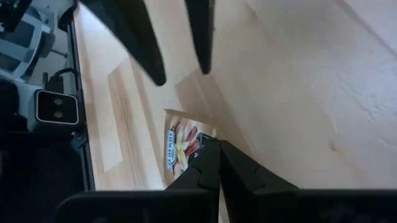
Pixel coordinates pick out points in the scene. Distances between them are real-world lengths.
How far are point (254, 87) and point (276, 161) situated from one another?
52 mm

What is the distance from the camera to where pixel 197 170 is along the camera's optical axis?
0.234ft

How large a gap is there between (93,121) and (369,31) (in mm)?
270

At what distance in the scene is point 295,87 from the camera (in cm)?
12.8

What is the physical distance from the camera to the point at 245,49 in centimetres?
15.2

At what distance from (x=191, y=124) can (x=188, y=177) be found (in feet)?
0.233

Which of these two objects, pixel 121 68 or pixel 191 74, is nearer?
pixel 191 74

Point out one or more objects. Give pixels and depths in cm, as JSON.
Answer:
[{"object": "tea sachet", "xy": [182, 147], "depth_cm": 14.1}]

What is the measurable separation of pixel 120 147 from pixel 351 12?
22.0cm

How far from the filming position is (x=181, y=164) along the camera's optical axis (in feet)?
0.463

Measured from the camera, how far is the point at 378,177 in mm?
99

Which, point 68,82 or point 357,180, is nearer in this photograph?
point 357,180

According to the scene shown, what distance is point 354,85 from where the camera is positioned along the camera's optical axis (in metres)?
0.111

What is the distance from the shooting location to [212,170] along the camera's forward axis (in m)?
0.072

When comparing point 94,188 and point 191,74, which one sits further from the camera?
point 94,188

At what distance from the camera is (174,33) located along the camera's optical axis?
0.651ft

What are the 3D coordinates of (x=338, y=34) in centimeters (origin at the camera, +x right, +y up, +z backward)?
(8.4, 4.7, -12.0)

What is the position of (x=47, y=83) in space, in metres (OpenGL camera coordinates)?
(-0.194, 0.038, -0.255)
